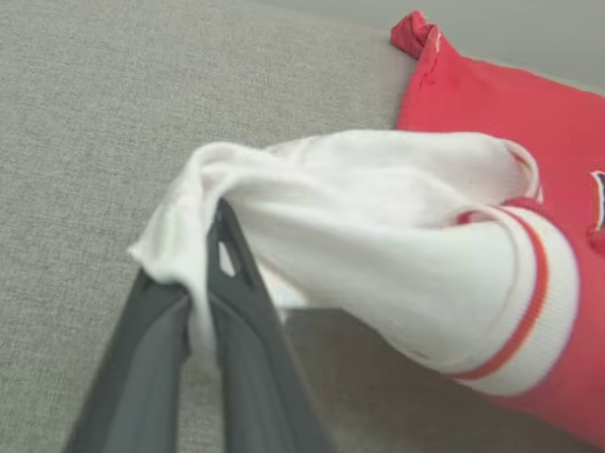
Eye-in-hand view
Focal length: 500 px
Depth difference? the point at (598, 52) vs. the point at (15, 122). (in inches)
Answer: 19.9
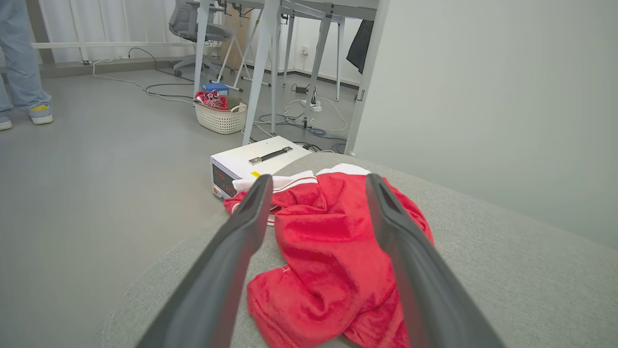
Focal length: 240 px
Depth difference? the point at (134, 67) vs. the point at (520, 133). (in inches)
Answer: 72.9
